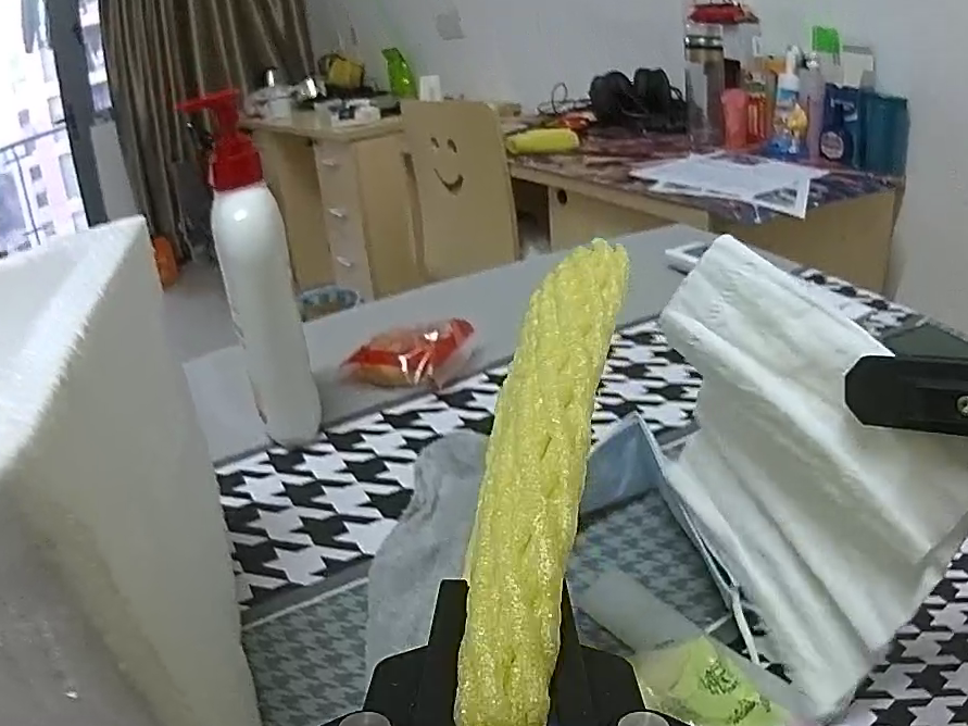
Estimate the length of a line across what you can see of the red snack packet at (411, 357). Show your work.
True size ~ 8.2 cm
Edge pixels: (345, 369), (464, 348)
Apparent size = sqrt((464 - 345)**2 + (369 - 348)**2) = 121 px
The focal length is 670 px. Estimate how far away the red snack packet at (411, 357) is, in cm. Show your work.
Distance = focal length * true size / apparent size = 670 * 8.2 / 121 = 45.4 cm
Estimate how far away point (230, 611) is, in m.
0.24
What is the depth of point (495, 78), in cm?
200.7
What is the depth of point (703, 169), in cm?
96.4
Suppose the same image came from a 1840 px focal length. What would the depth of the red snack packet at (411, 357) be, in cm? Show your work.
Distance = focal length * true size / apparent size = 1840 * 8.2 / 121 = 124.7 cm
